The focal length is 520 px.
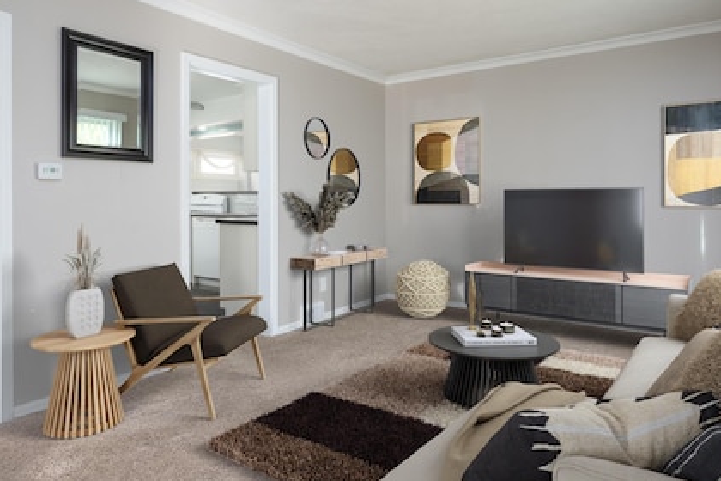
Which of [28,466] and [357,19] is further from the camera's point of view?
[357,19]

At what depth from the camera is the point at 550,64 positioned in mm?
4983

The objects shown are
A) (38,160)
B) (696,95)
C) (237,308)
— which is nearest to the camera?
(38,160)

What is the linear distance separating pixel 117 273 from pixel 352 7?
8.25 feet

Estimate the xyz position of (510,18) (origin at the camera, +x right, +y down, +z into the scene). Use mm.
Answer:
(1204, -1790, 4032)

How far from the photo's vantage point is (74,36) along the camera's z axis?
2.98 meters

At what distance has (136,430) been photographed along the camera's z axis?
2753 millimetres

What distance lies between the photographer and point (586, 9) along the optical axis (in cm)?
386

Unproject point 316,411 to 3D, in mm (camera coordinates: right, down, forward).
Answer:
(-241, 924, 2896)

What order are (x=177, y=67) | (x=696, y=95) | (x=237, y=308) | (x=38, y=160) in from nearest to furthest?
(x=38, y=160)
(x=177, y=67)
(x=696, y=95)
(x=237, y=308)

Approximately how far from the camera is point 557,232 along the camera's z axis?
4667 millimetres

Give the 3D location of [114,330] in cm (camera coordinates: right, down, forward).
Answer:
(-137, 49, 289)

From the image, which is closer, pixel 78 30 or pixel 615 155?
pixel 78 30

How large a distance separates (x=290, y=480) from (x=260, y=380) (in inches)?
52.1

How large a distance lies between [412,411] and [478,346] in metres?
0.51

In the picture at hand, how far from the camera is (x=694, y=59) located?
4.33 metres

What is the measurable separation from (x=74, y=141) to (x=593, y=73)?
14.4ft

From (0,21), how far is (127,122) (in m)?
0.87

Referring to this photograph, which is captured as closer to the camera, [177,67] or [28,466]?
[28,466]

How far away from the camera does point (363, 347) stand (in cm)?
423

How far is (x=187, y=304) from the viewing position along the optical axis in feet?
11.0

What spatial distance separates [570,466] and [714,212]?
165 inches

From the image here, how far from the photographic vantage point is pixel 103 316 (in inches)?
121
